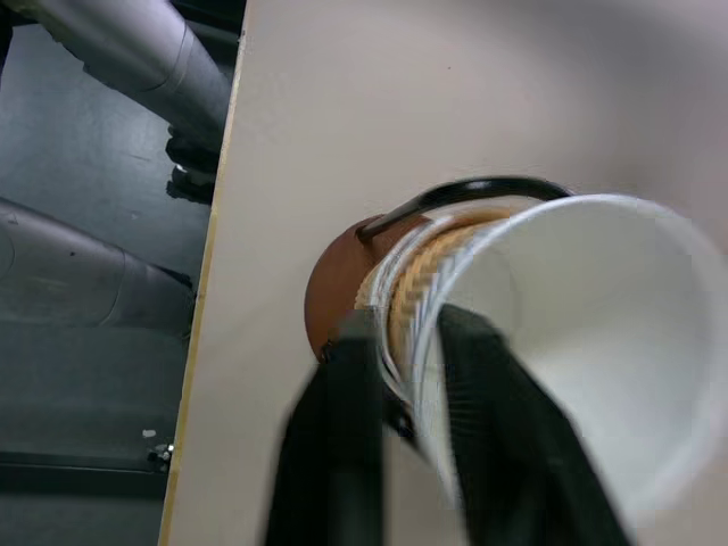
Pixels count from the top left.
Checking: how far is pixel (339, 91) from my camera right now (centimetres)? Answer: 26.8
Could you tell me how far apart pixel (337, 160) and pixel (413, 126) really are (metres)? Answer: 0.054
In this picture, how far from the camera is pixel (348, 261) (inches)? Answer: 10.1
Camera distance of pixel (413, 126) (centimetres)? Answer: 27.8
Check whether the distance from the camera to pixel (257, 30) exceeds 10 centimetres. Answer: Yep.
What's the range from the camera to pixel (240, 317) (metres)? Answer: 0.250
